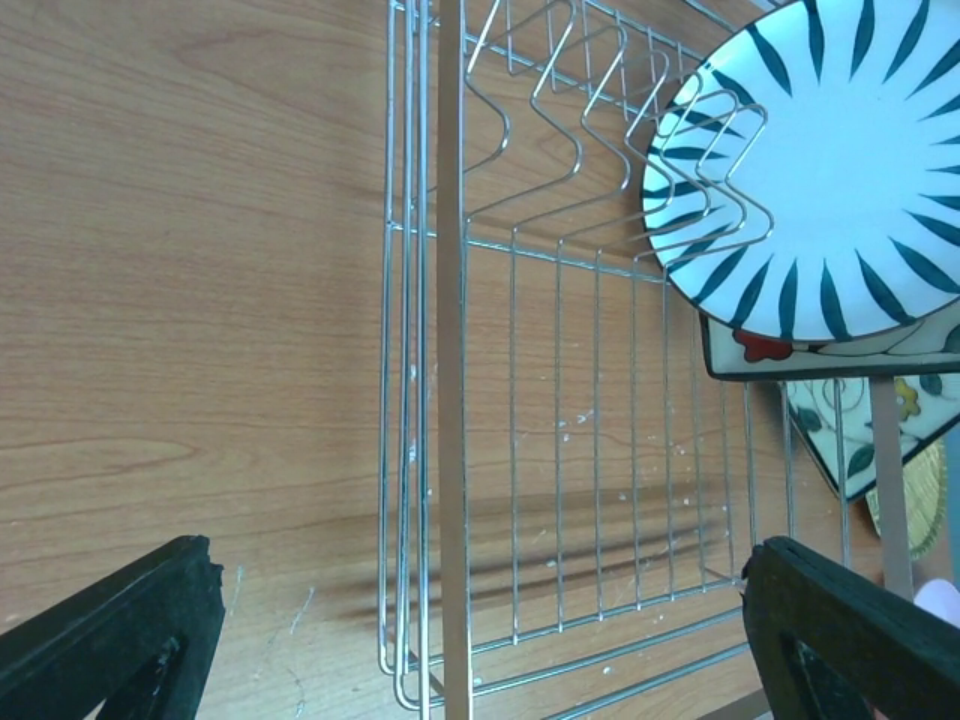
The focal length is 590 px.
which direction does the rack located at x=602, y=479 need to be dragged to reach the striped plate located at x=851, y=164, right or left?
right
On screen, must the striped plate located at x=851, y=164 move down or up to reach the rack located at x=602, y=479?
down
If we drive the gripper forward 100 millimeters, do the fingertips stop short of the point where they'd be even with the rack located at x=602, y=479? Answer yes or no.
Yes
